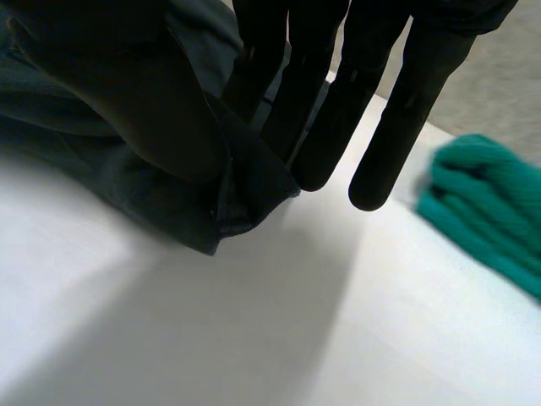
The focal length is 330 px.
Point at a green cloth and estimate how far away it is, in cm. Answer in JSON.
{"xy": [482, 200], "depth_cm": 24.2}
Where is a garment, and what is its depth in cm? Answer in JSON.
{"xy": [258, 190], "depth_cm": 11.6}
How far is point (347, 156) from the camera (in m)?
0.305
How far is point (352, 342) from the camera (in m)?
0.147
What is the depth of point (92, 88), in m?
0.063
